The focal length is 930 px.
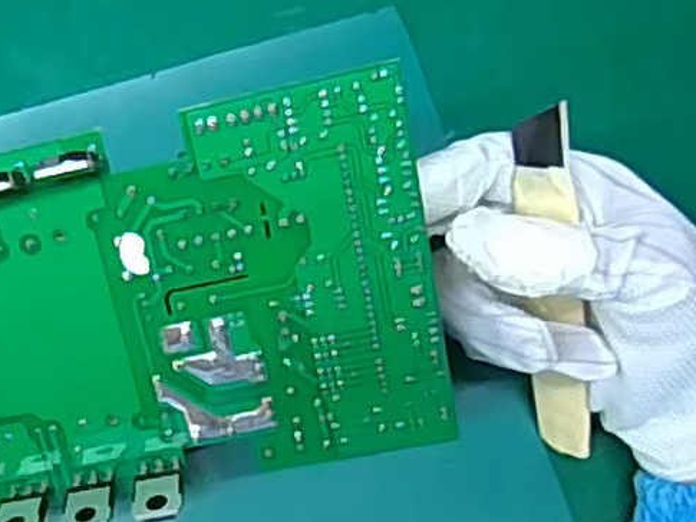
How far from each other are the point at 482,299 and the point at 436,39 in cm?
12.7

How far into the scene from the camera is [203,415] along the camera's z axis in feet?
0.955

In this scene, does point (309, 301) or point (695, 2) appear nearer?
point (309, 301)

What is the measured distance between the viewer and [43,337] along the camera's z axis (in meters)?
0.278

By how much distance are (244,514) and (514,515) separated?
0.099m

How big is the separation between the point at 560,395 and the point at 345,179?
0.129m

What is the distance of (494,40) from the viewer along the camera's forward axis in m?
0.395

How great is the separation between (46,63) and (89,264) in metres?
0.119

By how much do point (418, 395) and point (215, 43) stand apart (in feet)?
0.541

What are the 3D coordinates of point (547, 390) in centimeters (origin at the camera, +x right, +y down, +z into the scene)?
(6.8, 4.7, 35.4)

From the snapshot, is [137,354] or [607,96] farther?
[607,96]

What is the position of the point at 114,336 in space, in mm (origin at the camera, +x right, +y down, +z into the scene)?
(-72, 23, 279)

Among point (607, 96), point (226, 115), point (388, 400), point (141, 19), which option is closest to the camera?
point (226, 115)

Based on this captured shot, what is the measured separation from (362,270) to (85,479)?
0.364 ft

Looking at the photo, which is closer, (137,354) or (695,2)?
(137,354)

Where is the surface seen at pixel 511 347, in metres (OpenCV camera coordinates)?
(0.048, 0.027, 0.304)

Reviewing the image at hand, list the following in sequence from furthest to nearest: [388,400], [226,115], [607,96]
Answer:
[607,96] → [388,400] → [226,115]

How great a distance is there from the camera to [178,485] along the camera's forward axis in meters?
0.277

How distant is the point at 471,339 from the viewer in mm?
313

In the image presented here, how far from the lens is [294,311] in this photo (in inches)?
11.11

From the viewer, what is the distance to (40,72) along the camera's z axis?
35.2 centimetres

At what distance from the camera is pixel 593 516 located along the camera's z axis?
0.367 meters

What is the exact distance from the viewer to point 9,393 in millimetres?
281
